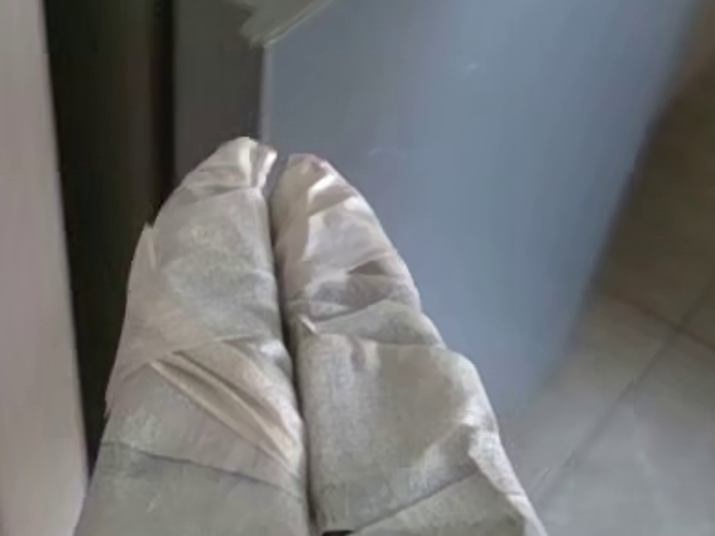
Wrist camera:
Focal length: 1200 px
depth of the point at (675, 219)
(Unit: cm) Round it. 152 cm
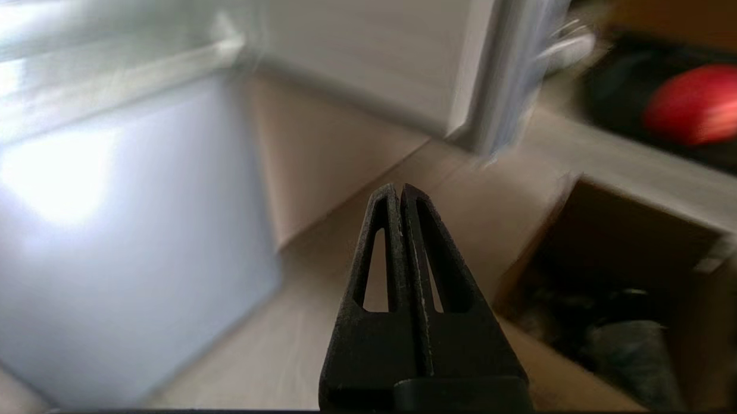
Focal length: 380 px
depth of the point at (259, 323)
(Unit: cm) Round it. 118 cm
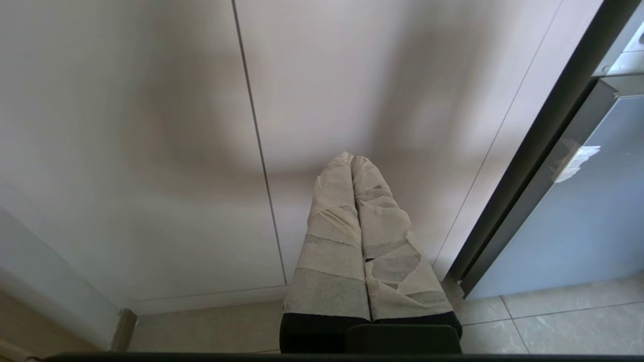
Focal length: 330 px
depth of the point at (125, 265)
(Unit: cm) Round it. 77 cm
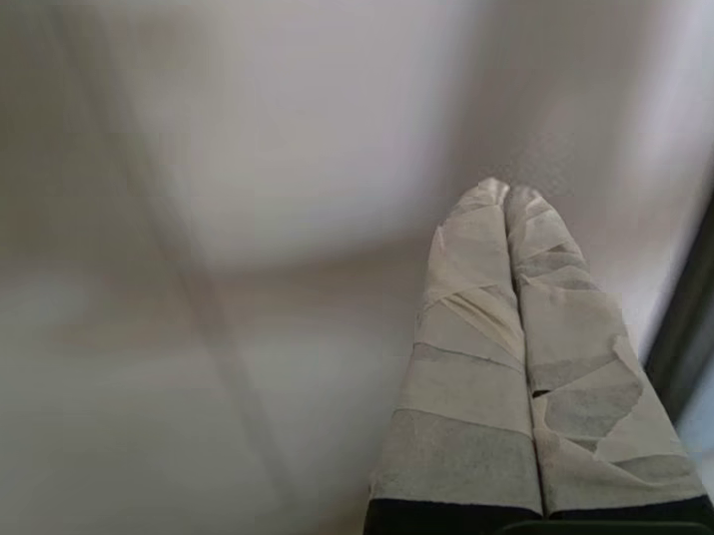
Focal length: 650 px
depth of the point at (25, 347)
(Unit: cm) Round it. 58 cm
